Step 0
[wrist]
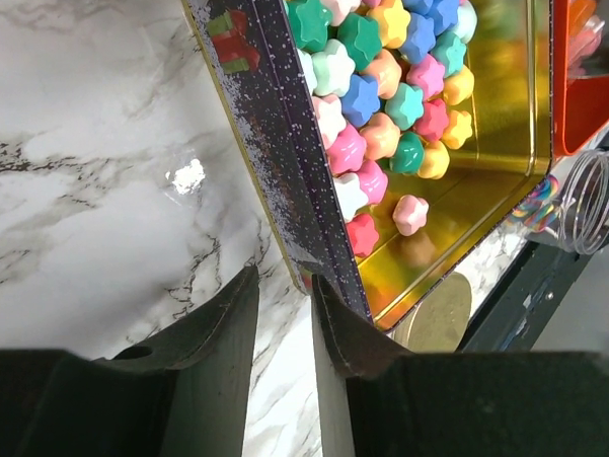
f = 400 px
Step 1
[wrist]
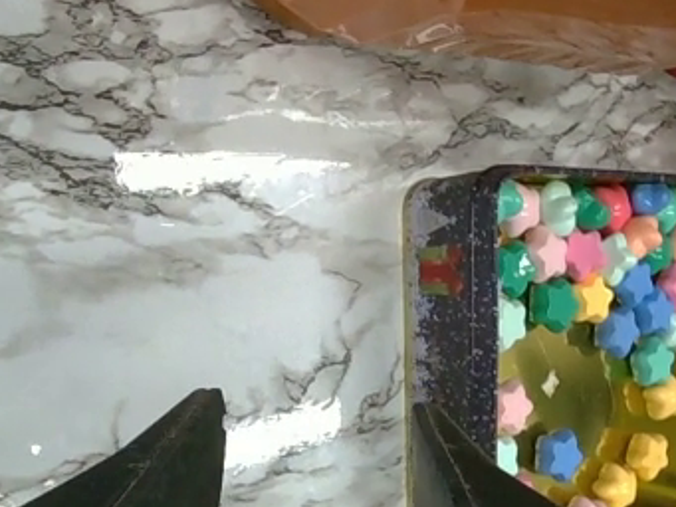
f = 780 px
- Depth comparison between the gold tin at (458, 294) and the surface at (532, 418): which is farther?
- The surface at (532, 418).
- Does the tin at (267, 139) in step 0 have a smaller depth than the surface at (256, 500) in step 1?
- Yes.
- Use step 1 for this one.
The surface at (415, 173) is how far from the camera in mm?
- 322mm.
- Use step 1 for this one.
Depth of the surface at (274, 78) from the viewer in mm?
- 291mm.
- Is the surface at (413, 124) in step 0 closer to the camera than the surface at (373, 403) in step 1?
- Yes.
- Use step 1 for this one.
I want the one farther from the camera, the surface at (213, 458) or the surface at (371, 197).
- The surface at (371, 197).
